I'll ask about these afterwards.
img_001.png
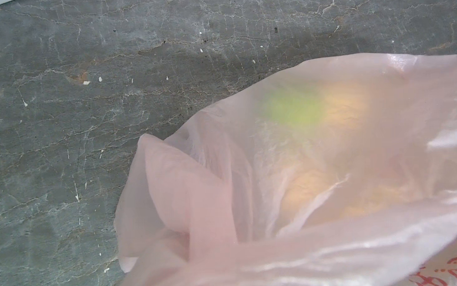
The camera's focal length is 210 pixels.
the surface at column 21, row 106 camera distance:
194 mm
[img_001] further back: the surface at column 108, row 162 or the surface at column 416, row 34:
The surface at column 416, row 34
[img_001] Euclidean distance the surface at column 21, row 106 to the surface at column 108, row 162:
101 mm
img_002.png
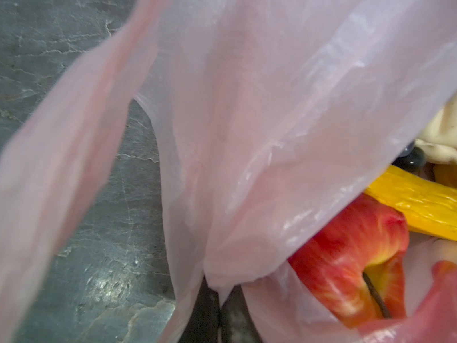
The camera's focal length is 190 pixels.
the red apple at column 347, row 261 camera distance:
86 mm
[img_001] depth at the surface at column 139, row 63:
235 mm
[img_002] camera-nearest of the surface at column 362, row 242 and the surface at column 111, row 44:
The surface at column 362, row 242
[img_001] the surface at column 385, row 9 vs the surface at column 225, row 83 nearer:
The surface at column 225, row 83
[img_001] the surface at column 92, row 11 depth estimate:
229 mm
